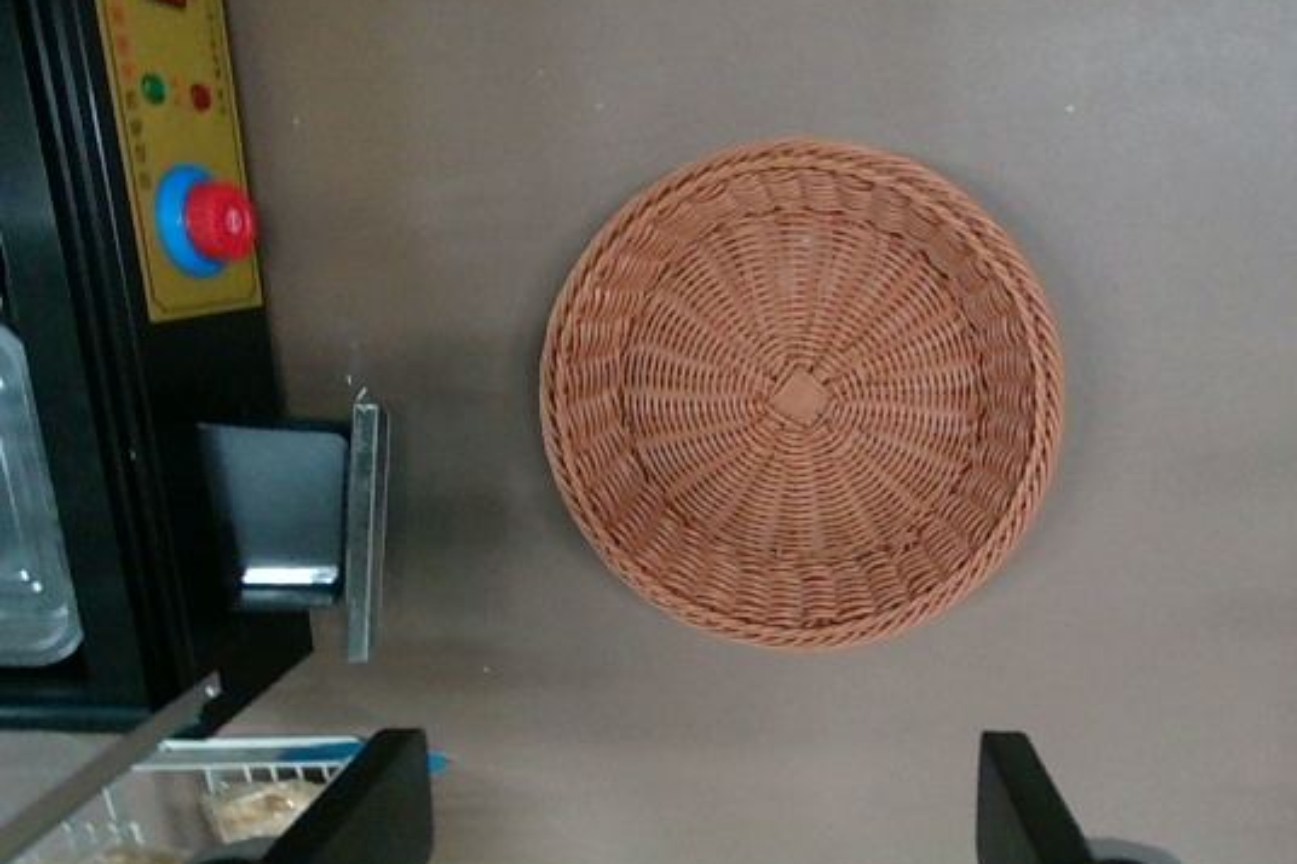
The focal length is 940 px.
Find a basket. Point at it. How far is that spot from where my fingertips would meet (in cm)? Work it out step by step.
Where the fingertips would meet: pixel (711, 746), depth ≈ 16.3 cm
Basket: pixel (804, 371), depth ≈ 55.9 cm
Forward = object depth - fingertip depth = 55.9 - 16.3 = 39.6 cm
Right of the fingertips ≈ 2.6 cm
Down from the fingertips ≈ -9.7 cm
Total distance = √(forward² + right² + down²) = √(39.6² + 2.6² + (-9.7)²) = 40.9 cm
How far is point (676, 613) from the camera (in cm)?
56.3
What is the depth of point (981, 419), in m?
0.56
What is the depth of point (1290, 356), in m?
0.56
